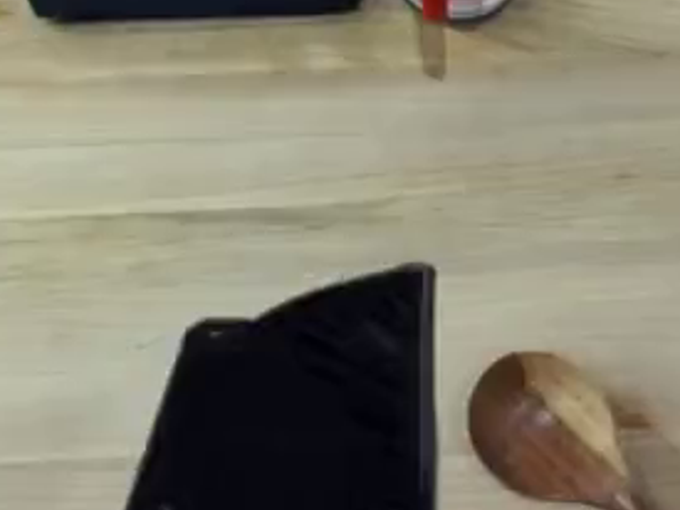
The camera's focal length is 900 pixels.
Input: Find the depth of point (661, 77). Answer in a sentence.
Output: From the viewpoint of this photo, point (661, 77) is 53.7 centimeters away.
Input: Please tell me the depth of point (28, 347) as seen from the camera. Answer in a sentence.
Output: Relative to the camera, point (28, 347) sits at a depth of 51.3 centimeters.
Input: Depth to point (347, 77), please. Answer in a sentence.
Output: Point (347, 77) appears at a camera distance of 55.6 centimeters.
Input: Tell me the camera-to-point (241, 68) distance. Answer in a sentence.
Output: From where the picture was taken, point (241, 68) is about 56.4 centimeters away.
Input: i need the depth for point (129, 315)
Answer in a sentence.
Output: Relative to the camera, point (129, 315) sits at a depth of 51.4 centimeters.
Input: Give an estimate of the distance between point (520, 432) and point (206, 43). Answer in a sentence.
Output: As the crow flies, point (520, 432) to point (206, 43) is 30.6 centimeters.
